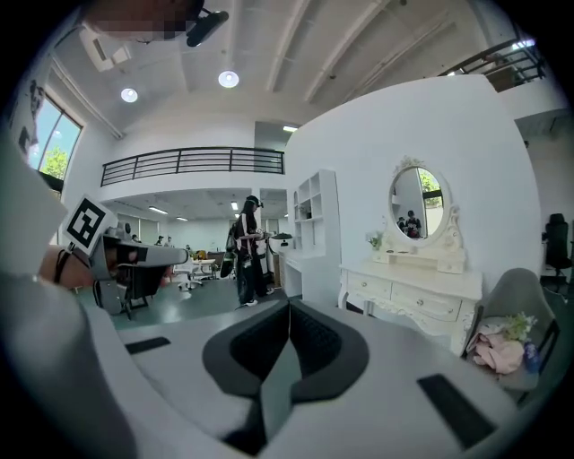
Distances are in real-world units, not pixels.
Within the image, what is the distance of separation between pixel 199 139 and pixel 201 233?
362.6cm

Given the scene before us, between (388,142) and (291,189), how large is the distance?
264.9cm

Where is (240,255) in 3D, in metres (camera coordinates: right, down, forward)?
(-0.691, 0.331, 1.847)

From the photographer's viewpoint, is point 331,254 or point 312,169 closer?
point 331,254

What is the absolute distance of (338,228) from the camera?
175.5 centimetres

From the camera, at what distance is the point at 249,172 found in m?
3.587

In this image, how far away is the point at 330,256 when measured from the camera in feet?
5.610

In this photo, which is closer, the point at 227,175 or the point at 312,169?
the point at 312,169

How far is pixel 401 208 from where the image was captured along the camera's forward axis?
3.133 feet

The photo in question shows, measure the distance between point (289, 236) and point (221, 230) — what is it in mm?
3721

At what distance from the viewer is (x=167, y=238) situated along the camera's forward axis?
473.4 centimetres

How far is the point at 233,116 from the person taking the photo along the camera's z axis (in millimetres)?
3543

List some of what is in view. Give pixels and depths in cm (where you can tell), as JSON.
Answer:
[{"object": "dressing table", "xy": [421, 300]}, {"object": "person", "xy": [247, 252], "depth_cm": 187.5}, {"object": "oval mirror", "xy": [419, 204]}]

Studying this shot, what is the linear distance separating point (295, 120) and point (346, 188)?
431.0 centimetres

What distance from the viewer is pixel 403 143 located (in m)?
0.818

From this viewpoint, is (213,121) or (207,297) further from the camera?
(213,121)

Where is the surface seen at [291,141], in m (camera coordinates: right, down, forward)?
(0.068, -2.428, 3.224)

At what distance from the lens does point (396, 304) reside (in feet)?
2.058
